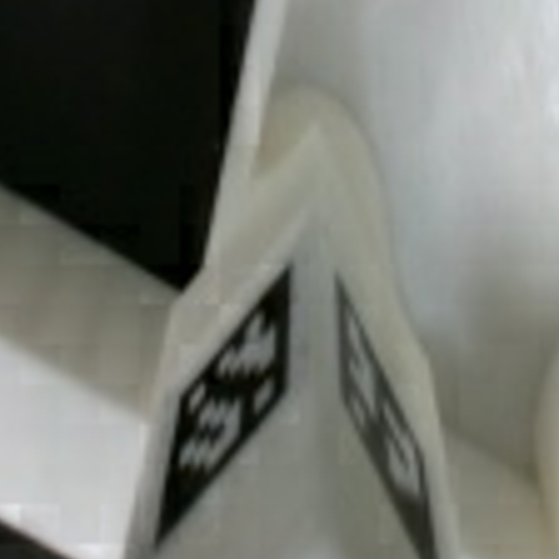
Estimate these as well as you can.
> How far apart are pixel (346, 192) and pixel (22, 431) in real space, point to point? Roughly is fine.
6 centimetres
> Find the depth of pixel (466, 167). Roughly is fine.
15 centimetres
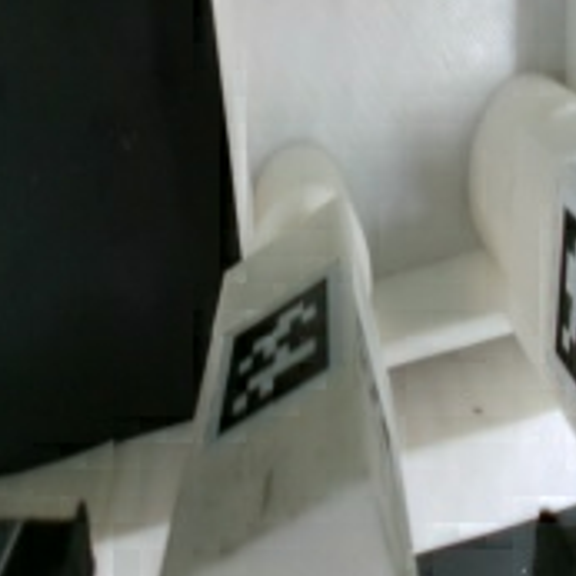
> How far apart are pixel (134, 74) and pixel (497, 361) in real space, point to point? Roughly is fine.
11 centimetres
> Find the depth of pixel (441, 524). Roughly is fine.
16 centimetres
